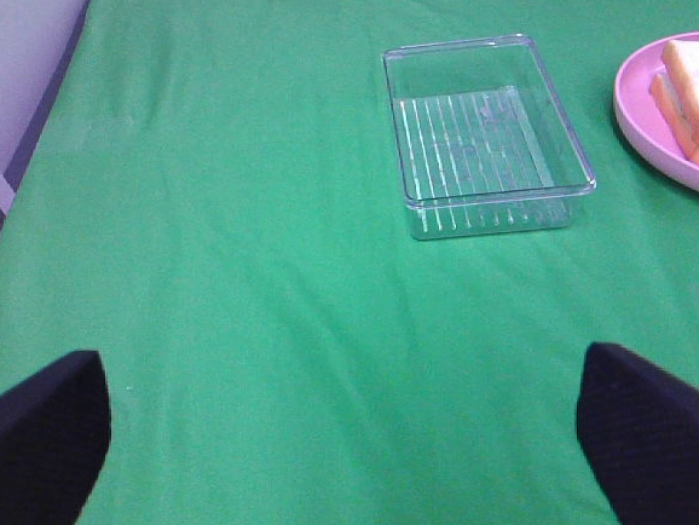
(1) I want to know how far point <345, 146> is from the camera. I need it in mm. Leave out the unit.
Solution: 524
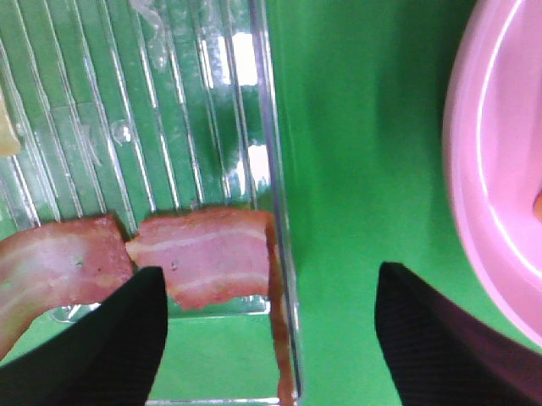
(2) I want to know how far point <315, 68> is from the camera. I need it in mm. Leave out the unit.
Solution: 156
